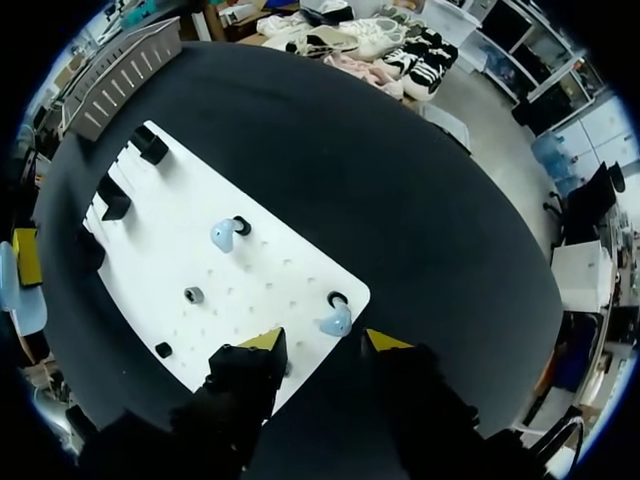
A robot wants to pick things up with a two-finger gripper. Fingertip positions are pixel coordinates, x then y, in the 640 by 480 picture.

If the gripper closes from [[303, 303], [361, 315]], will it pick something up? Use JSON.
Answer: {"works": true}

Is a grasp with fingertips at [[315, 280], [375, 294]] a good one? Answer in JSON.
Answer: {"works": false, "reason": "slips"}

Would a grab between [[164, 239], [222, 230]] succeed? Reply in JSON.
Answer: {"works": false, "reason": "finger_hits_object"}

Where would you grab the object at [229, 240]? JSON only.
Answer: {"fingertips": [[203, 233], [270, 250]]}

